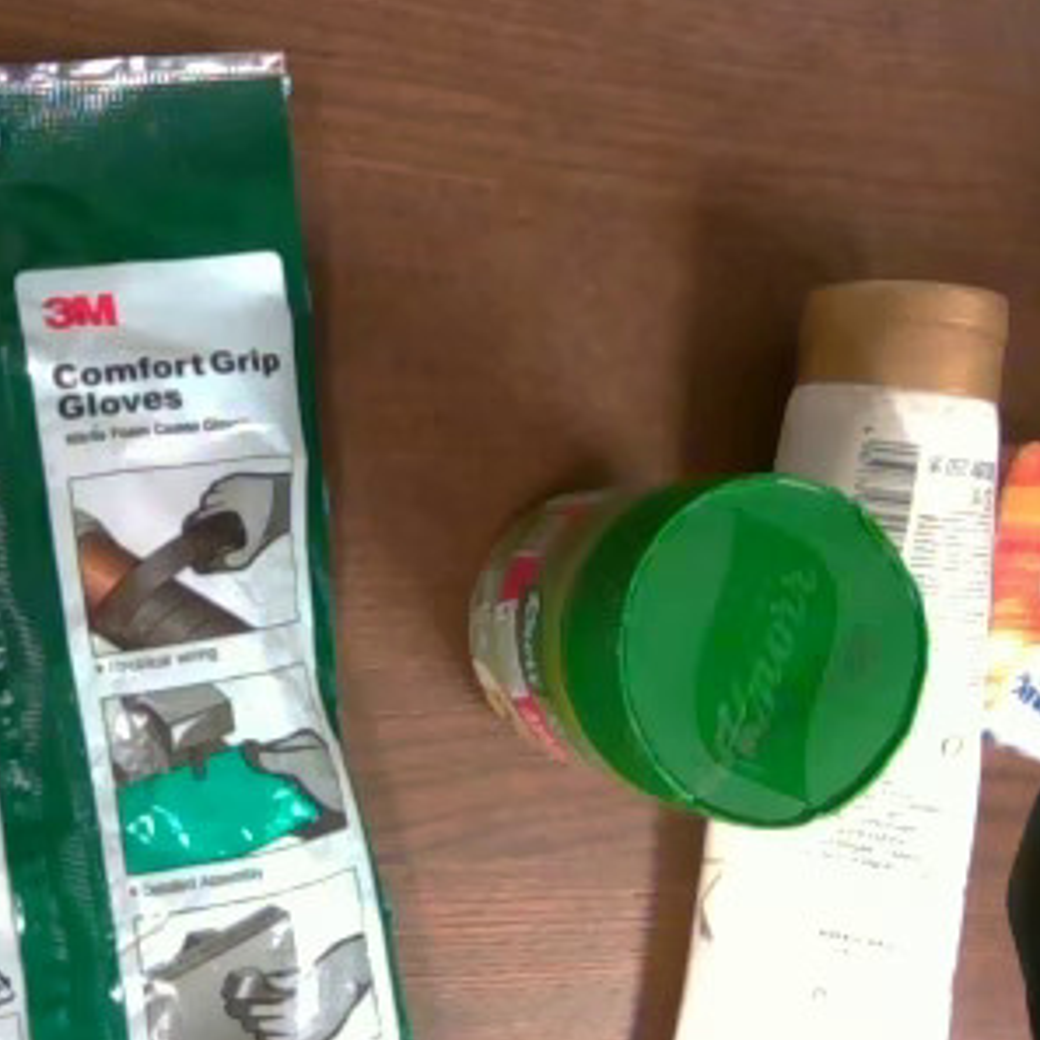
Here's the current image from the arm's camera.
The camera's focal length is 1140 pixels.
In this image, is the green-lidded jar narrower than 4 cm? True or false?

false

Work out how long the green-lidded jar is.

9.6 cm

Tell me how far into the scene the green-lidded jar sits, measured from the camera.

20.7 cm

